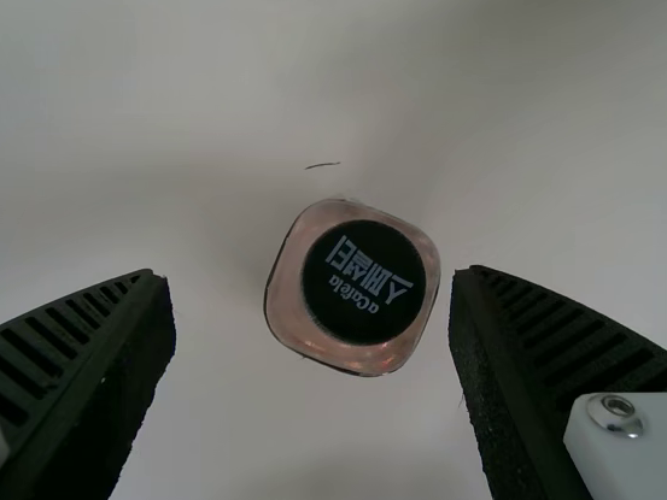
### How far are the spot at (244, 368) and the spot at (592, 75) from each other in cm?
31.5 cm.

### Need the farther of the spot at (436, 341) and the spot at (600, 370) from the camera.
The spot at (436, 341).

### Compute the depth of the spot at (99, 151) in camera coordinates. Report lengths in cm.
31.3 cm.

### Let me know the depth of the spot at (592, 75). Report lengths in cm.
32.7 cm.

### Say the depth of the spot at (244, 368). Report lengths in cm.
30.3 cm.

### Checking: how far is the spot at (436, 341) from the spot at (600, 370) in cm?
23.0 cm.

